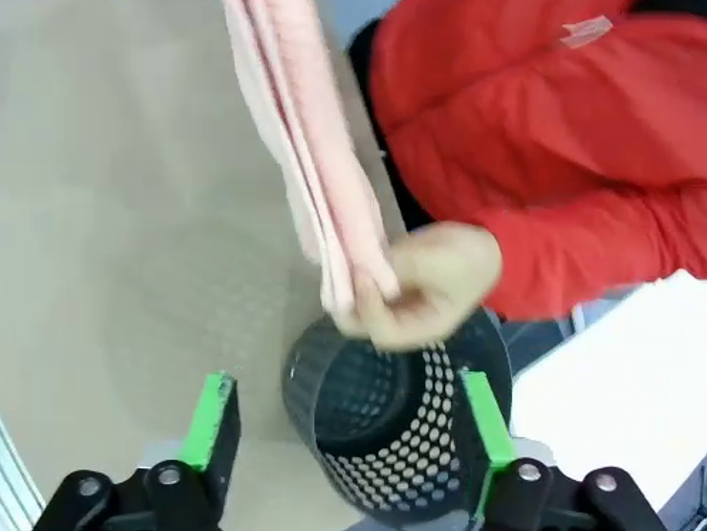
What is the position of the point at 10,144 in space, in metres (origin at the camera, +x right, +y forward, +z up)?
(-0.413, 0.513, 0.147)

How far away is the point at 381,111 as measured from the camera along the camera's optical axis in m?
0.739

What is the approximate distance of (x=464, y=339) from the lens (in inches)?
23.67

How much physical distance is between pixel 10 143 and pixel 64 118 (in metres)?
0.075

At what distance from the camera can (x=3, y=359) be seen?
1.669 ft

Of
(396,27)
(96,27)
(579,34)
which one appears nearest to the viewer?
(579,34)

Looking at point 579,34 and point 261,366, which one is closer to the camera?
point 579,34

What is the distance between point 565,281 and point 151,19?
581 mm

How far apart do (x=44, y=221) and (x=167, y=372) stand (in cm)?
23.8

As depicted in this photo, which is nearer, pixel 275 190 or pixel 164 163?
pixel 164 163

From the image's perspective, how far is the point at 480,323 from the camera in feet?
1.847

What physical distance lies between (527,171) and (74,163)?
53.6 cm

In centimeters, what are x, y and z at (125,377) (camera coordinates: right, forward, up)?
(-27.5, 57.3, -13.7)

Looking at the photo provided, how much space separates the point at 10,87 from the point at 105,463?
48.6cm

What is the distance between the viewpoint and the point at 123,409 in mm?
570

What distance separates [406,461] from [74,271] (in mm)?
477

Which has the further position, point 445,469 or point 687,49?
point 445,469

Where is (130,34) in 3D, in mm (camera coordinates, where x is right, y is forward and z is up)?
(-283, 570, 297)

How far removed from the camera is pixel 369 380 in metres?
0.695

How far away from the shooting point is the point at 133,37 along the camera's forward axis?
57.2cm

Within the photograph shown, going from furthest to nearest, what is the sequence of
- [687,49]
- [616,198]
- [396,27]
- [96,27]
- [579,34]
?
[396,27]
[96,27]
[616,198]
[579,34]
[687,49]

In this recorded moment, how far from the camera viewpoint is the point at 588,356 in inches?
35.51

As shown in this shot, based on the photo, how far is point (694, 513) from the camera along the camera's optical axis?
2.681 meters
